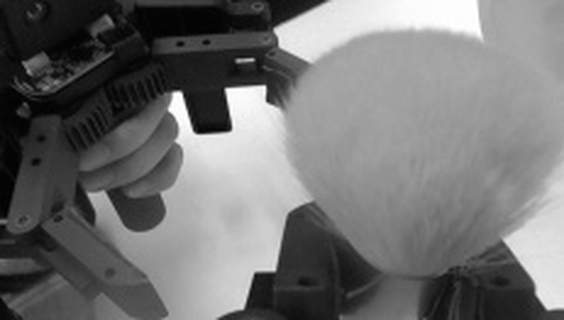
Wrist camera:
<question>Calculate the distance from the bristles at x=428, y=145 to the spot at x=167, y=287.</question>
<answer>Roughly 29.4 cm.</answer>
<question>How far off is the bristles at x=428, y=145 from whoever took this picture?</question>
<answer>The bristles at x=428, y=145 sit about 6.2 cm away.</answer>
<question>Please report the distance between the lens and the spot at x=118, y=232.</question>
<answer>The spot at x=118, y=232 sits about 38.7 cm away.</answer>
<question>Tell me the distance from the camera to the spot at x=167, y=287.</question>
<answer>Close to 33.1 cm.</answer>
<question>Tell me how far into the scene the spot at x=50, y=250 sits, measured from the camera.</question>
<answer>Looks like 16.6 cm.</answer>
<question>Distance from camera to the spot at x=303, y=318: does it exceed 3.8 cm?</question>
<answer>yes</answer>
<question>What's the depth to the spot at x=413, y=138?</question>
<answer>6.3 cm, roughly.</answer>
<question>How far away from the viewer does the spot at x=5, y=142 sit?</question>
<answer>Estimated at 19.8 cm.</answer>
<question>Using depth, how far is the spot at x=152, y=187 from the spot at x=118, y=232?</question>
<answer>Roughly 14.7 cm.</answer>
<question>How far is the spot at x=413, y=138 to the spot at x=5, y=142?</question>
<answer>Close to 17.5 cm.</answer>
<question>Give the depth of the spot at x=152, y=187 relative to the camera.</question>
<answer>Depth: 25.7 cm.</answer>
